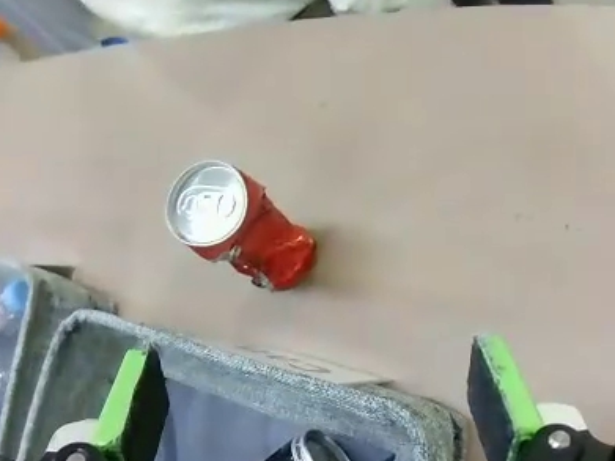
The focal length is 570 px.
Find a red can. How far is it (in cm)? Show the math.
Location: (224, 214)
Endpoints: (219, 260), (265, 192)
Span in the image = √((265 - 219)² + (260 - 192)²) = 82 px
Real span ≈ 4.8 cm
Distance from the camera = focal length × real span / span in the image = 570 × 4.8 / 82 = 33.4 cm
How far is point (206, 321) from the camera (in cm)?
44.0
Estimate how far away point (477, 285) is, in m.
0.346
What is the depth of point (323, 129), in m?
0.457
